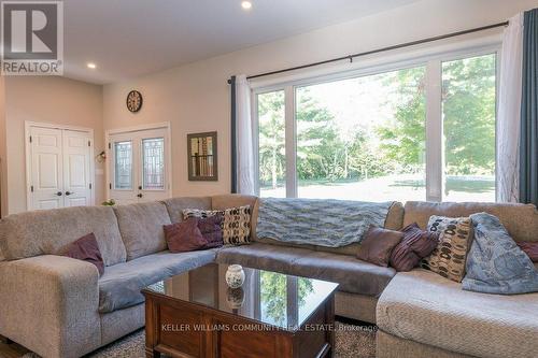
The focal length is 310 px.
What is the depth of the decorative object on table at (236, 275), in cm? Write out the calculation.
Endpoints: (235, 264), (235, 288)
Real span ≈ 14.7 cm
Span in pixels = 288 - 264 = 24 px
Distance = focal length · real span / span in pixels = 310 · 14.7 / 24 = 189.9 cm
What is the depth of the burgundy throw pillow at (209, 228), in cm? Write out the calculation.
Endpoints: (210, 215), (210, 248)
Real span ≈ 33.8 cm
Span in pixels = 248 - 215 = 33 px
Distance = focal length · real span / span in pixels = 310 · 33.8 / 33 = 317.5 cm
